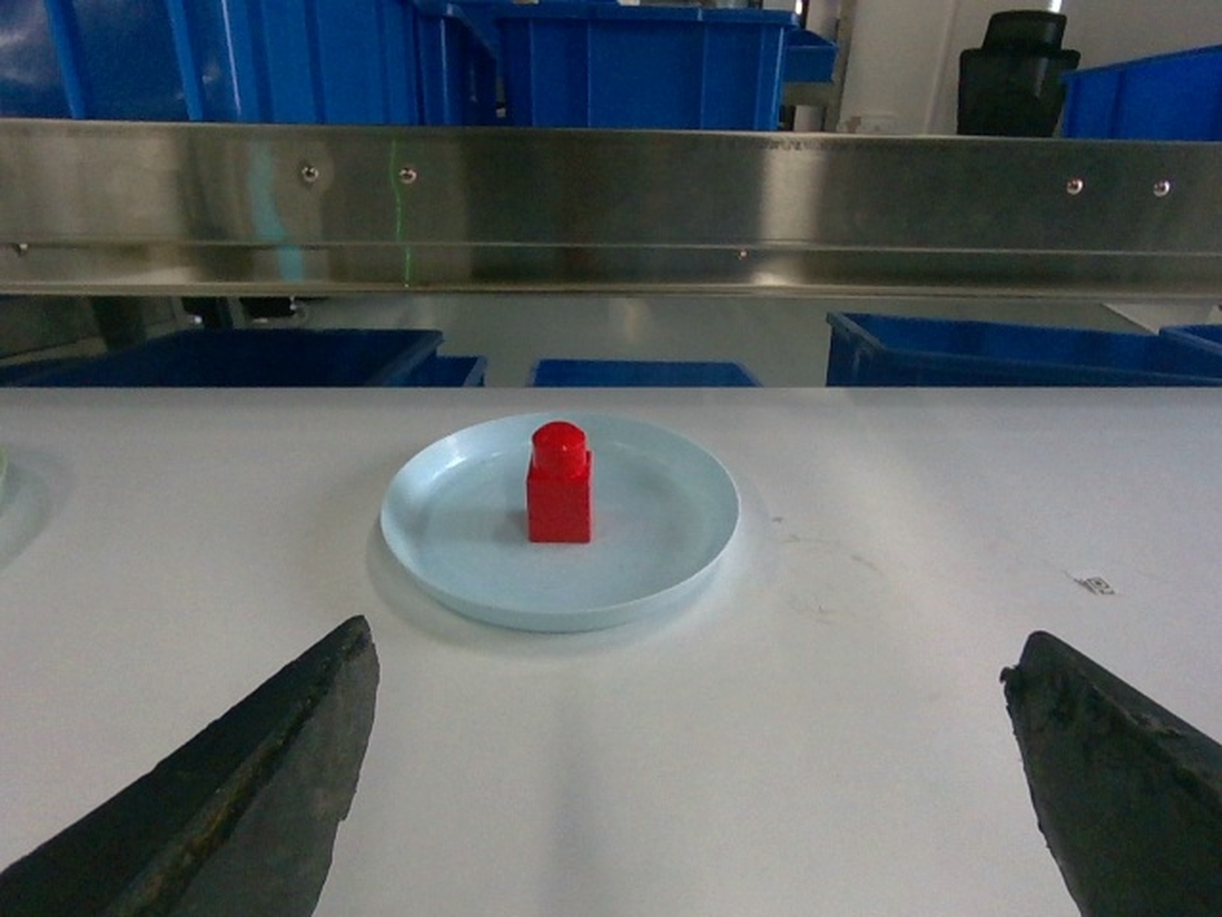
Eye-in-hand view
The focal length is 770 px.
Q1. From the camera, how far is the red block @ x=560, y=484? In centimeters, please. Spell it out.
A1. Thirty-seven centimetres

Q2. What is the true length of the red block @ x=560, y=484, not its size in pixels? In centimeters, please. Spell it out.
A2. Six centimetres

Q3. what depth is the light blue plate @ x=661, y=553 at
In centimeters, please. Spell it out.
A3. Thirty-nine centimetres

Q4. Would the red block @ x=560, y=484 make it through a 1.5 centimetres-wide passage? Return a boolean.
A4. False

